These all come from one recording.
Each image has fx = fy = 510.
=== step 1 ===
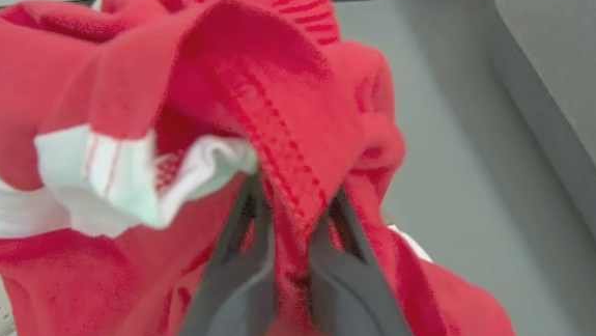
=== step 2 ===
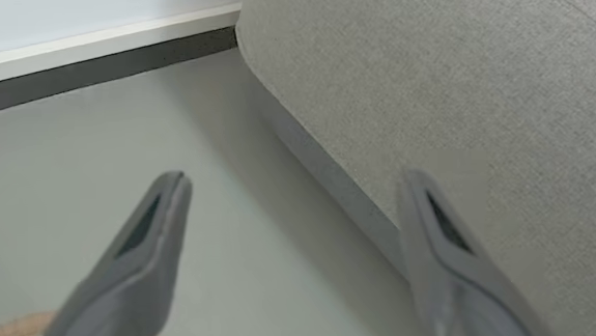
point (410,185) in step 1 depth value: 21.2 in.
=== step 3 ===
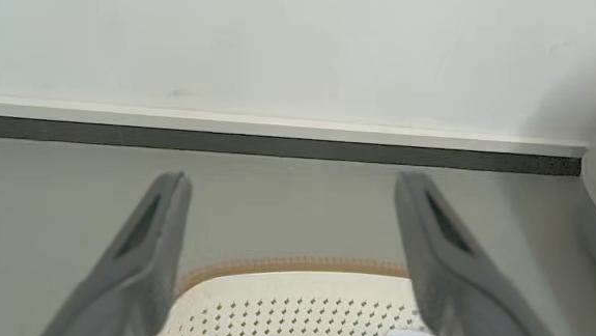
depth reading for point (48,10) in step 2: 18.9 in.
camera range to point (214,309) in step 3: 18.2 in.
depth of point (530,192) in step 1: 22.2 in.
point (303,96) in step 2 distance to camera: 18.7 in.
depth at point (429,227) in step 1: 20.5 in.
